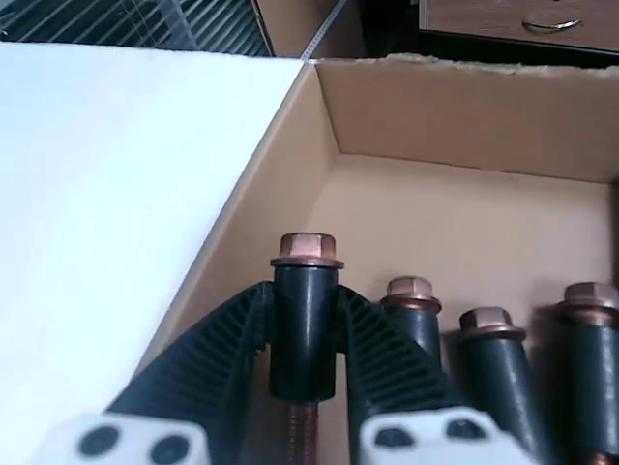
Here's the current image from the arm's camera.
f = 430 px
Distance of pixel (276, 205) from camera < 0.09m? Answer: No.
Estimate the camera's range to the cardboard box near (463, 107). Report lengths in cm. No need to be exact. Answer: 18cm.
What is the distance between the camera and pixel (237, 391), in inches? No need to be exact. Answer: 4in.
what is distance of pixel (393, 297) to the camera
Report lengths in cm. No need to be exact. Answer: 15cm.
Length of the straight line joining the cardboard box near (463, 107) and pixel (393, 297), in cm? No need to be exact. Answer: 8cm.
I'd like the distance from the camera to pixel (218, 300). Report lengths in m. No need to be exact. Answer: 0.15m.
